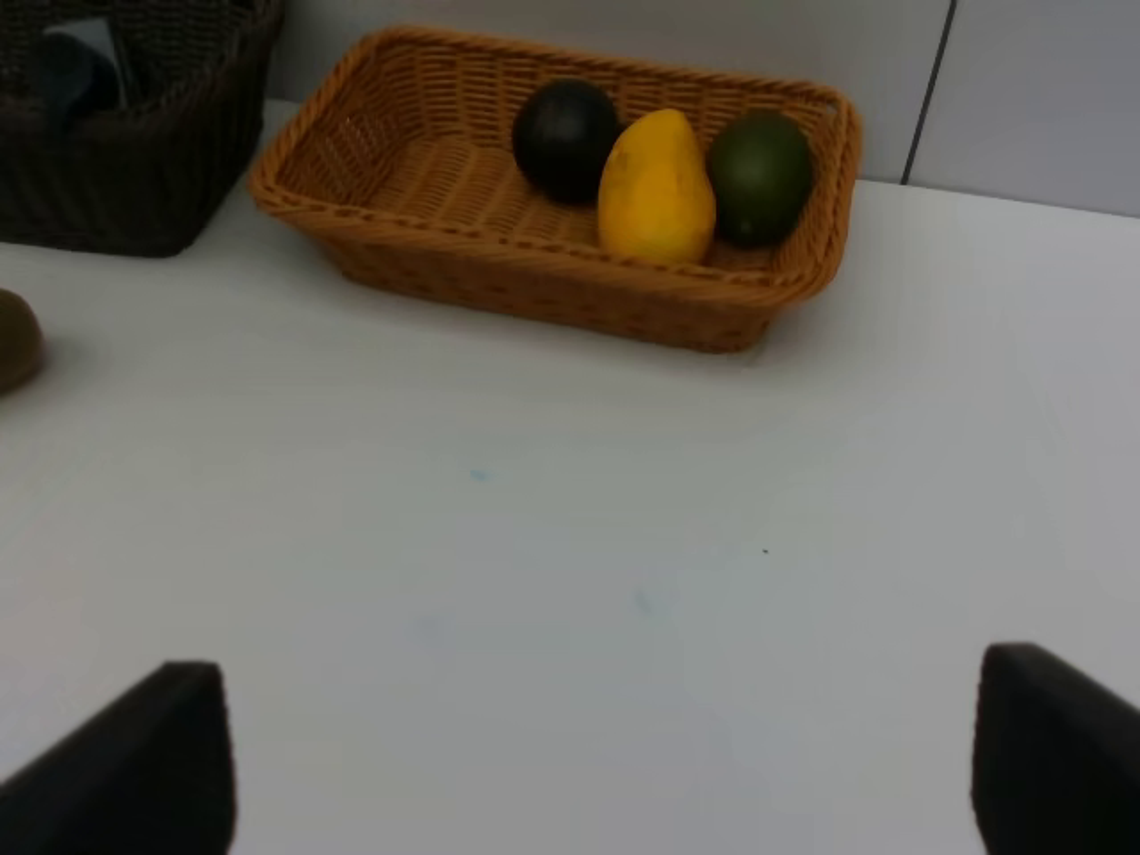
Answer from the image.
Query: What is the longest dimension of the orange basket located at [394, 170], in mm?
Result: Roughly 300 millimeters.
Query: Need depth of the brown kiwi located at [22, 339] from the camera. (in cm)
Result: Roughly 53.0 centimeters.
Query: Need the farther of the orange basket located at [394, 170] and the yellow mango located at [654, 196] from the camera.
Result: The orange basket.
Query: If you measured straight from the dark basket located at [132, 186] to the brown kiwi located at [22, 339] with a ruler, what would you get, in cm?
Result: Roughly 9.9 centimeters.
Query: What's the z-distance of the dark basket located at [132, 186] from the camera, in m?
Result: Roughly 0.570 meters.
